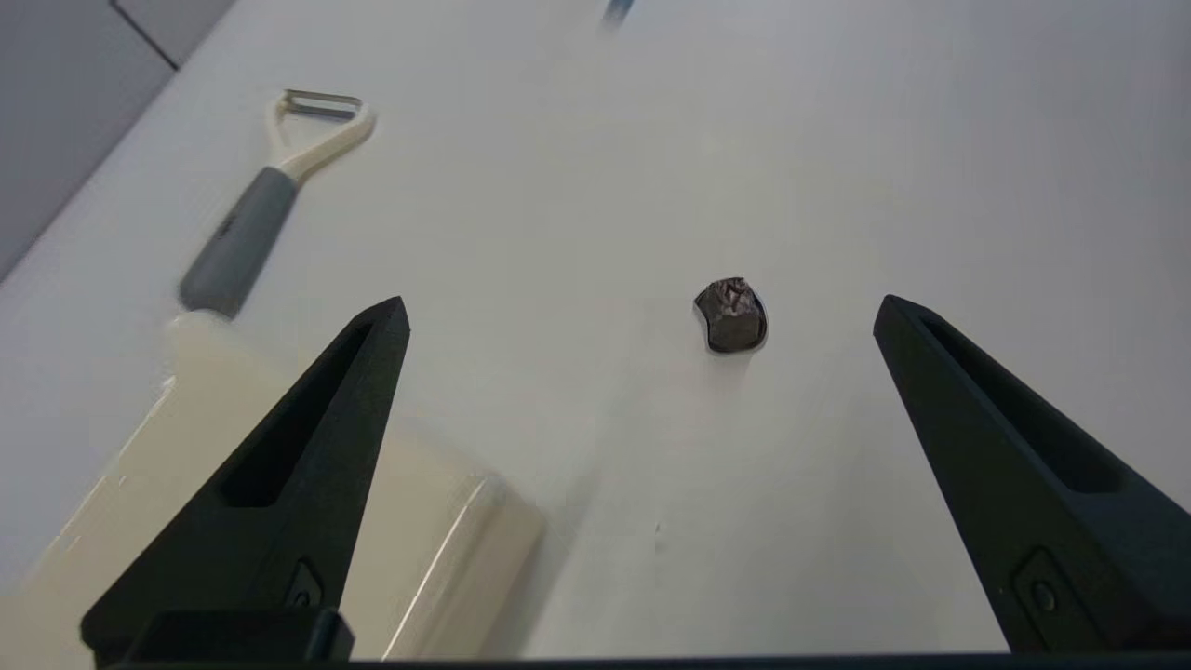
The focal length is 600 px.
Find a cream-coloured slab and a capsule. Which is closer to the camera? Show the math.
Cream-coloured slab: at (416, 534), depth ≈ 16.4 cm
Capsule: at (732, 315), depth ≈ 25.0 cm
Compare the depths: 16.4 < 25.0
Answer: cream-coloured slab
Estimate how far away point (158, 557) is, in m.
0.065
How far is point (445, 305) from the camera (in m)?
0.296
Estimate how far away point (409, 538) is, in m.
0.164
